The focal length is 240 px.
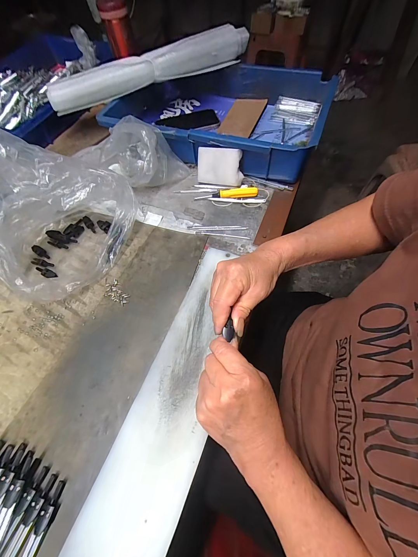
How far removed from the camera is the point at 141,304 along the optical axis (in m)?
0.355

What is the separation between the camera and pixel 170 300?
35.5cm

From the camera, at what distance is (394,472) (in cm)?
15.8

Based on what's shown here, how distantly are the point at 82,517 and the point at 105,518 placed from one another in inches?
0.92

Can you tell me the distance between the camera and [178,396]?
0.284m

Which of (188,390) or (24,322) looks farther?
(24,322)

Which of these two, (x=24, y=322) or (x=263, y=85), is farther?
(x=263, y=85)

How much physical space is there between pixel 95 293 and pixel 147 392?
0.564 ft

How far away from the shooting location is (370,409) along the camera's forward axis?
0.187m

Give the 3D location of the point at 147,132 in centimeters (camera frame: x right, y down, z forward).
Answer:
(-10.3, -24.4, 40.2)

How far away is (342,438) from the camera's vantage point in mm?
204

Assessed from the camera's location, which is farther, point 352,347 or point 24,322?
point 24,322

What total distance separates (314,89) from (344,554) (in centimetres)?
71.1

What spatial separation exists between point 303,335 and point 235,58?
59.7cm

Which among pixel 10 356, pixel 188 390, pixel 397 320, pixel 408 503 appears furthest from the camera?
pixel 10 356

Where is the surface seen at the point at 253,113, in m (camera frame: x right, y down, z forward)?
(0.106, -0.395, 0.577)

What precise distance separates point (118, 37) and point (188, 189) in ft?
1.212

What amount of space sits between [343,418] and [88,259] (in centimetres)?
40.1

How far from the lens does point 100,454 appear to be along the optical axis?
267mm

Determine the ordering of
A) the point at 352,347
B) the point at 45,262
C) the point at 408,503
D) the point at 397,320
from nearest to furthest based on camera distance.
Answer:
the point at 408,503
the point at 397,320
the point at 352,347
the point at 45,262

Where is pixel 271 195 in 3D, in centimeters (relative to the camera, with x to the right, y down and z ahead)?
(11.4, -15.0, 43.8)

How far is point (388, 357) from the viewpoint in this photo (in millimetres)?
190

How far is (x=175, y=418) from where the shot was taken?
27.4cm
